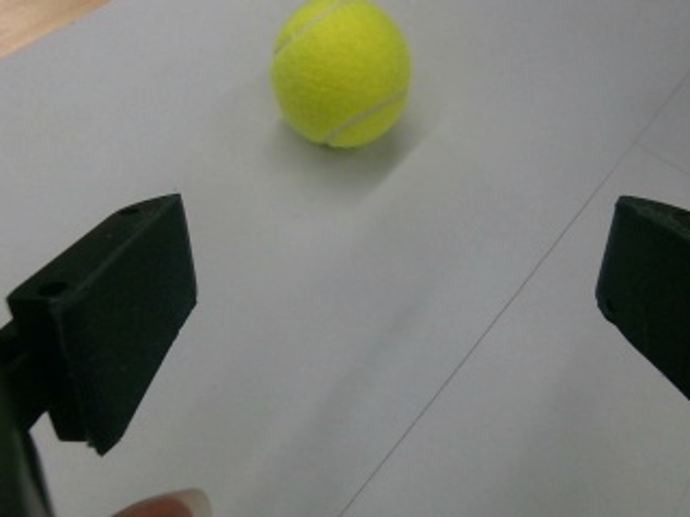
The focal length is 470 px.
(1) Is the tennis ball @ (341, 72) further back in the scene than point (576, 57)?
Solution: No
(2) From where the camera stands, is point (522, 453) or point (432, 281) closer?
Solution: Point (522, 453)
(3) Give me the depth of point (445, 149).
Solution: Approximately 24.4 cm
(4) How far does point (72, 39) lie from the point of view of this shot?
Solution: Approximately 28.3 cm
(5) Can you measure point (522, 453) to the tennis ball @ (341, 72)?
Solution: Approximately 16.8 cm
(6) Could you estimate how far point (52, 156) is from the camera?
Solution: Approximately 24.2 cm
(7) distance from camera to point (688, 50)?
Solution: Approximately 28.4 cm
